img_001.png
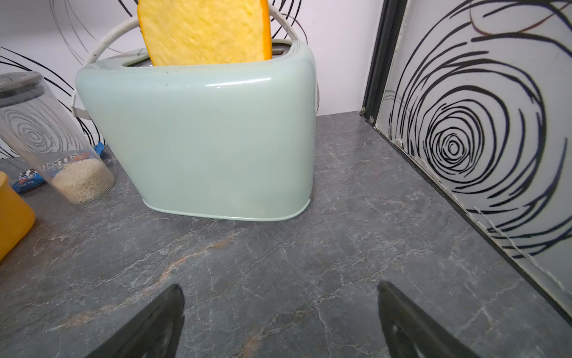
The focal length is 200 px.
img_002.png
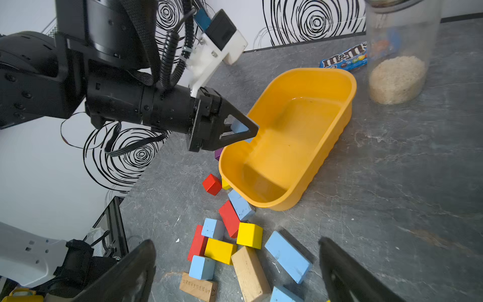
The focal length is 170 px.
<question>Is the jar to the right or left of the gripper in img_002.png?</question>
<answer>right</answer>
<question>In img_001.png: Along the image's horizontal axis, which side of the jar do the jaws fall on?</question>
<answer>right</answer>
